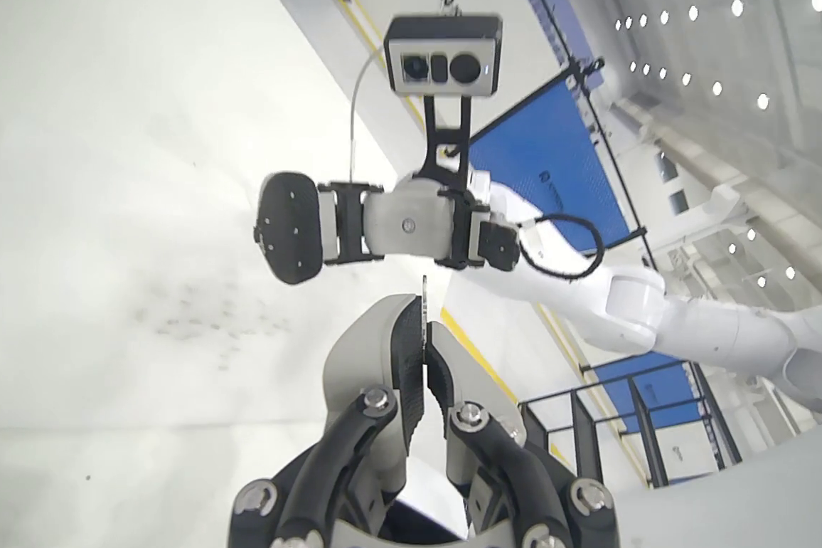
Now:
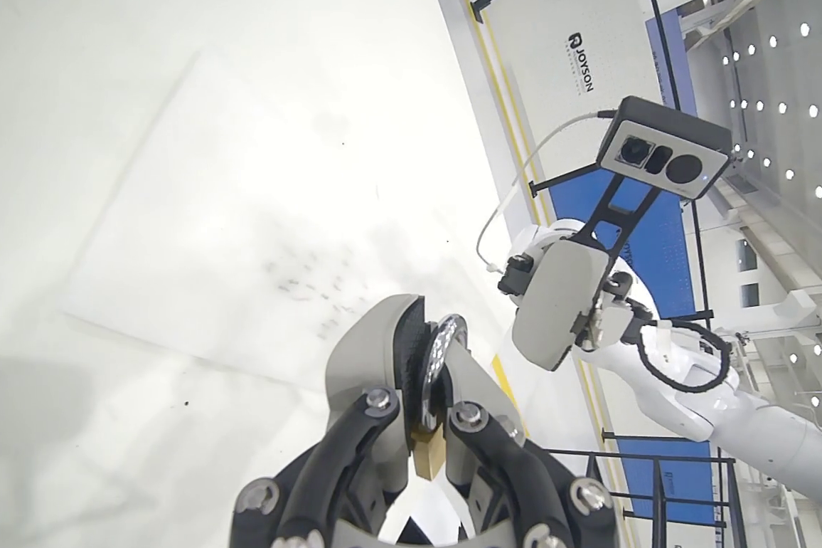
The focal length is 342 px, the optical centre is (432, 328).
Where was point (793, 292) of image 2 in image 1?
[717, 189]
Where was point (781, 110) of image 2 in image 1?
[663, 20]
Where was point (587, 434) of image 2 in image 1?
[565, 373]
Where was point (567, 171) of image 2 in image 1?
[479, 129]
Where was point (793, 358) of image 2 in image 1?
[732, 248]
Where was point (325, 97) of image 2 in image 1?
[159, 123]
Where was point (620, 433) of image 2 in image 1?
[595, 364]
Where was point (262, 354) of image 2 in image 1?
[158, 405]
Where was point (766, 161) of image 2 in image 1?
[662, 72]
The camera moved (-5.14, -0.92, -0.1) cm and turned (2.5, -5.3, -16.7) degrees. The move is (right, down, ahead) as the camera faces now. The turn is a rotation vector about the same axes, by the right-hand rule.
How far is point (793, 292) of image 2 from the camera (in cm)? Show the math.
Match in image 1: (717, 189)
Lens distortion: too large to triangulate
Depth by eye ≈ 462.3 cm
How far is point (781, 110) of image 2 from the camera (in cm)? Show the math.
Match in image 1: (663, 20)
Lens distortion: too large to triangulate
Depth by eye ≈ 468.2 cm
